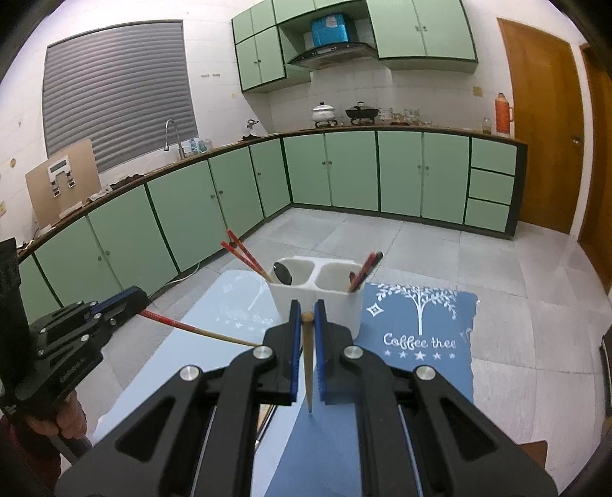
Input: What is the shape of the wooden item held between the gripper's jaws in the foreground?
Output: Long, thin and straight
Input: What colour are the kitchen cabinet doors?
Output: Light green
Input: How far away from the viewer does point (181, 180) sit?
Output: Roughly 1.34 m.
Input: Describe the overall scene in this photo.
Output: The view looks past dark gripper jaws holding a slim wooden stick above a blue printed mat, where a white container holds some utensils. A hand holds another dark gripper at the left, with a long thin stick extending from it. Behind them is a kitchen with a curved run of green cabinets, a shuttered window and a wooden door.
